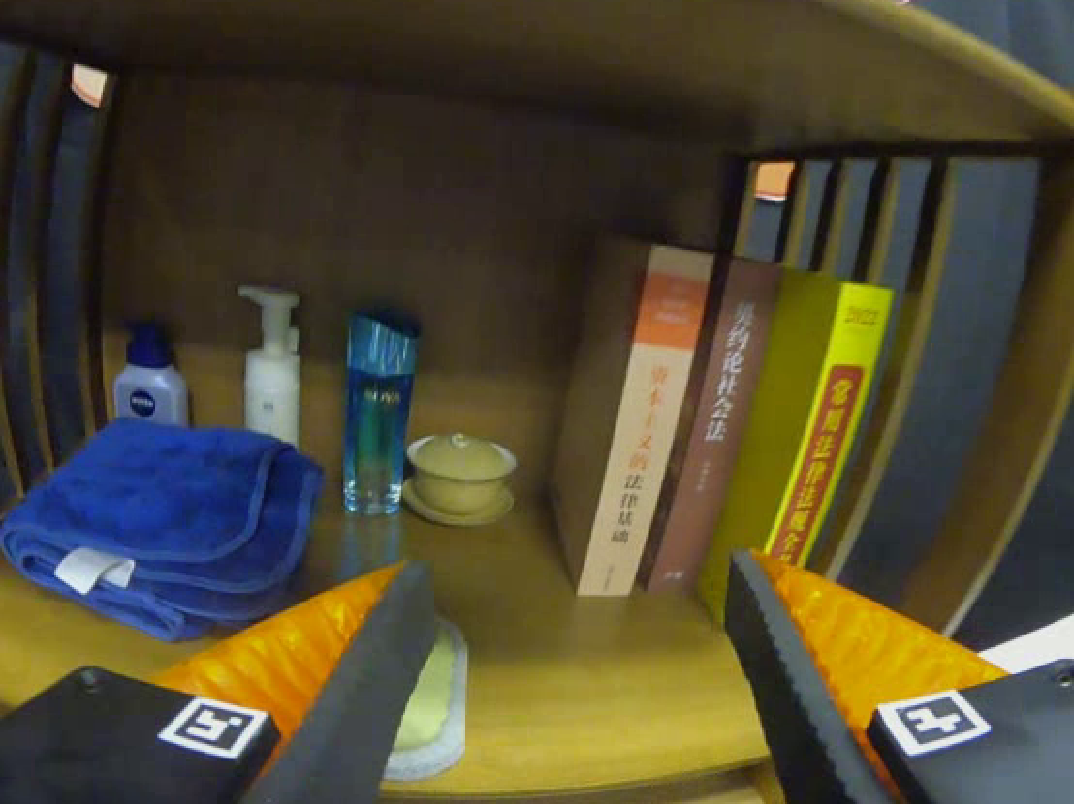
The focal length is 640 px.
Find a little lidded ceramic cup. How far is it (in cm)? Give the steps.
Pixel: (462, 475)
Endpoints: (408, 477), (511, 482)
Apparent span = sqrt((511 - 408)**2 + (482 - 477)**2) = 103 px
Real span ~ 7.9 cm
Depth = focal length * real span / apparent span = 640 * 7.9 / 103 = 49.1 cm
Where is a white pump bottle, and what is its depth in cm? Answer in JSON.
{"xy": [270, 365], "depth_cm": 45.1}
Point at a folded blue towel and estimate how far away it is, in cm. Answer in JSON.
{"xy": [165, 525], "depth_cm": 28.5}
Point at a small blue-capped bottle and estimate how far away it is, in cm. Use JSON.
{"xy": [150, 378], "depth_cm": 42.0}
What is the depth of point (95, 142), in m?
0.374
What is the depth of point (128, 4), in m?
0.218
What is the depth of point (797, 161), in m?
0.454
